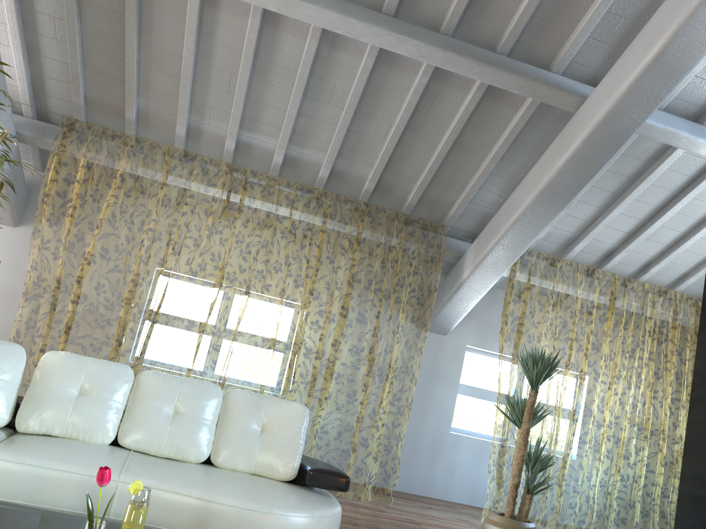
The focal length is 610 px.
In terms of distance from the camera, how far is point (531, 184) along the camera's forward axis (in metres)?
4.76

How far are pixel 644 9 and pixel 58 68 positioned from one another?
14.3 ft

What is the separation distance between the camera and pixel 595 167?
4.39 meters

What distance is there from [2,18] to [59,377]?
3034mm

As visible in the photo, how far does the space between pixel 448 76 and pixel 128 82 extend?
2.51 meters

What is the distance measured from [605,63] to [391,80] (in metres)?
1.54

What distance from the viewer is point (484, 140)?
504cm

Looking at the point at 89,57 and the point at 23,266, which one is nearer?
the point at 89,57

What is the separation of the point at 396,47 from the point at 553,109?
142cm

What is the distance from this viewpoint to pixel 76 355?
10.6ft

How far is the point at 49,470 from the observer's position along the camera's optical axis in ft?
8.56

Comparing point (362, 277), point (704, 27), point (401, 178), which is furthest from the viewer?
point (362, 277)

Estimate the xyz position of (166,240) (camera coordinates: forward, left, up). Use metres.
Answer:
(11.29, 3.44, 0.44)

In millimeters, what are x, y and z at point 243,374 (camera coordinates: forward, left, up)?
(10698, 1924, -1924)

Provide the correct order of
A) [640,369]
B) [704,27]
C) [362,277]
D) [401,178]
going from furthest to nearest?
[640,369] > [362,277] > [401,178] > [704,27]

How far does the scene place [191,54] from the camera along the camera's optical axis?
458 cm

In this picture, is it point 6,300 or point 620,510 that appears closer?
point 6,300

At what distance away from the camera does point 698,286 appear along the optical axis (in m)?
6.31

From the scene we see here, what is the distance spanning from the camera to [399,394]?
36.8 feet

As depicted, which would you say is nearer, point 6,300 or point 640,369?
point 6,300

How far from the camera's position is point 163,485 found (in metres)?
2.71

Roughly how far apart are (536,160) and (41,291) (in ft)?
29.8

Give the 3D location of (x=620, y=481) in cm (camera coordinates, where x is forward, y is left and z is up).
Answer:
(1186, -520, -422)
